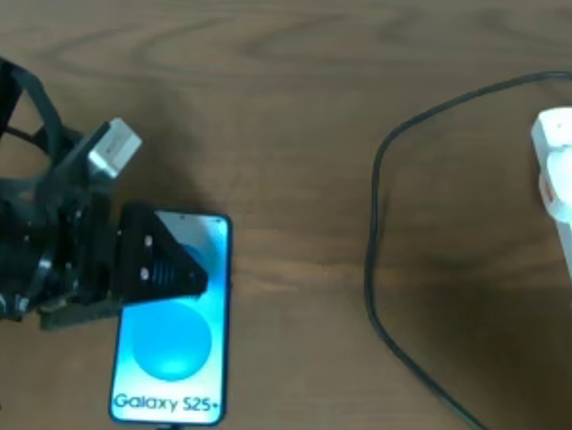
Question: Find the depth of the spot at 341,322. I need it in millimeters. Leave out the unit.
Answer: 456

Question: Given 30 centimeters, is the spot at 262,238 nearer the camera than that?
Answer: No

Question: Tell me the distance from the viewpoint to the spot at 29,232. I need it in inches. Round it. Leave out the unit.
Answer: 13

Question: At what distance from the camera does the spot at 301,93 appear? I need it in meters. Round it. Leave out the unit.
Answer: 0.56

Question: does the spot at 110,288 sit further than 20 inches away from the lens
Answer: No

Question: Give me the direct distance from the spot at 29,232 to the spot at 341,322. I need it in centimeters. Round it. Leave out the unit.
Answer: 22

